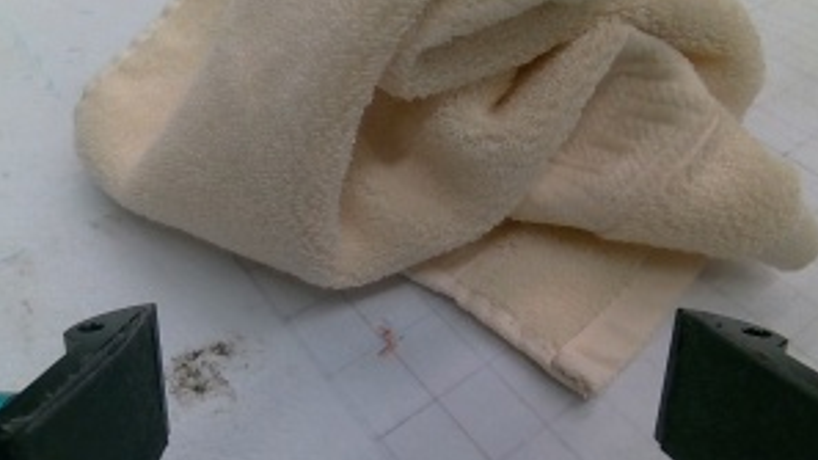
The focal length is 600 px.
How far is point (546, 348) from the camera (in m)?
0.176
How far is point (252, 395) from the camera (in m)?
0.168
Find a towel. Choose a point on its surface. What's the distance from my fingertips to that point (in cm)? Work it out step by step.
Where the fingertips would meet: pixel (403, 345), depth ≈ 11.4 cm
Towel: pixel (466, 133), depth ≈ 15.9 cm
Ahead = object depth - fingertip depth = 15.9 - 11.4 = 4.5 cm
Right of the fingertips ≈ 2.1 cm
Down from the fingertips ≈ -5.3 cm
Straight-line distance = √(ahead² + right² + down²) = √(4.5² + 2.1² + (-5.3)²) = 7.3 cm
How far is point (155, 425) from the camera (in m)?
0.096
